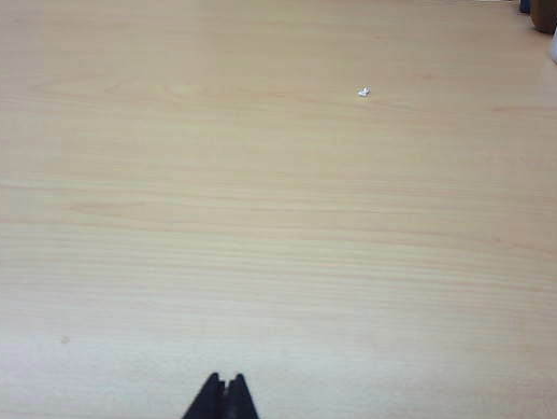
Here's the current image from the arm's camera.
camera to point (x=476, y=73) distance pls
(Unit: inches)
Roughly 22.3 inches from the viewpoint.
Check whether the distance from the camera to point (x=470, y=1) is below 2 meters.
Yes.
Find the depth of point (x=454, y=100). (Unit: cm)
About 50.3 centimeters.
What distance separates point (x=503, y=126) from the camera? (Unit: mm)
Around 459 millimeters.
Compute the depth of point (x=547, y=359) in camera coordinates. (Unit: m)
It's 0.253 meters away.
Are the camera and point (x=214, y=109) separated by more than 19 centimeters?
Yes.
